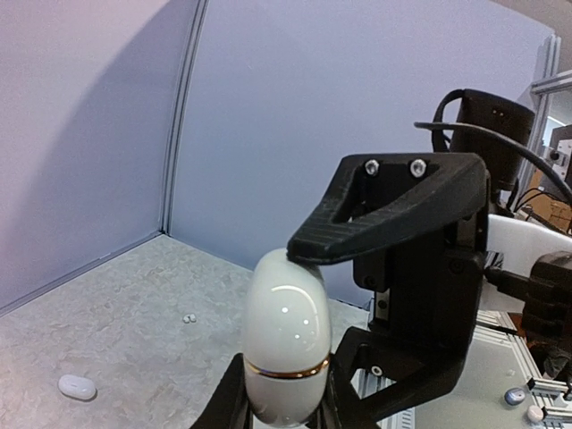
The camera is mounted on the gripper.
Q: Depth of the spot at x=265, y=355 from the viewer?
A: It's about 6.1cm away.
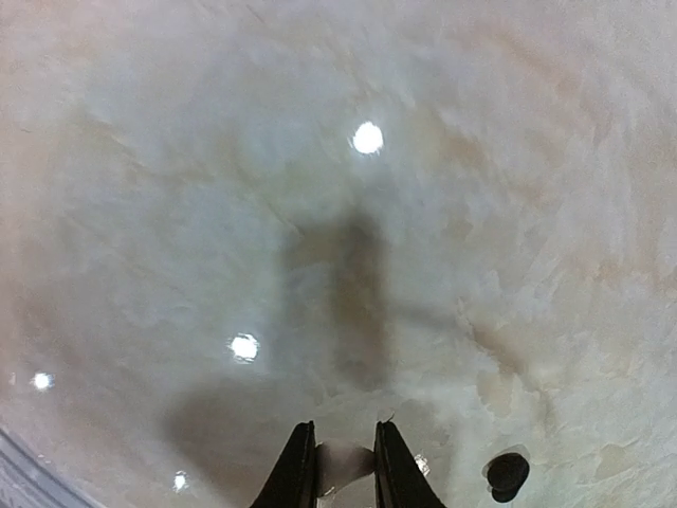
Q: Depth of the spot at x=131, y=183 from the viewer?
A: It's about 12.9cm away.
